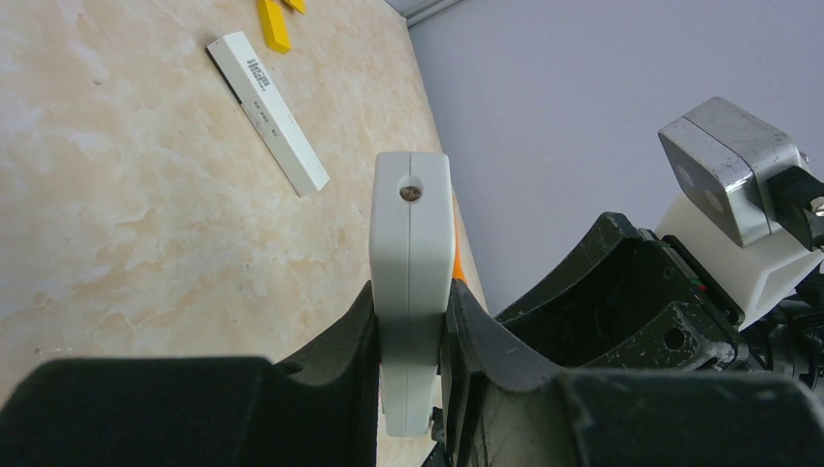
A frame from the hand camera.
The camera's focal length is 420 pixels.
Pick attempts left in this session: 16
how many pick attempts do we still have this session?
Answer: There are 16 pick attempts left.
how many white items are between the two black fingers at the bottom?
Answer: just one
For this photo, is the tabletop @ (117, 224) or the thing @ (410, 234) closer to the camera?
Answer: The thing @ (410, 234)
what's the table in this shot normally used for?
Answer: It's used for putting things on and working at.
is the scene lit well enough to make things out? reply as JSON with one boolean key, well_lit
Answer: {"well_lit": true}
